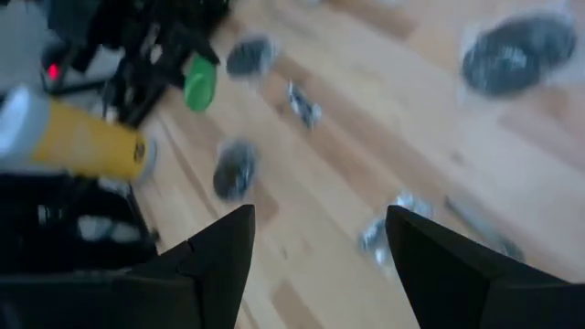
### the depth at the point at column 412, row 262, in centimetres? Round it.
9 cm

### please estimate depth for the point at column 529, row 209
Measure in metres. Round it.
0.27 m

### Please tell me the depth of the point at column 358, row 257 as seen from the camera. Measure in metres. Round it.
0.34 m

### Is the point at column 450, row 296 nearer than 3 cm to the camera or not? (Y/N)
N

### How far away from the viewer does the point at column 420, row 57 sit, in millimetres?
364 mm

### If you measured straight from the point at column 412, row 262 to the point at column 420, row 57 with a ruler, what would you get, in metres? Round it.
0.34 m

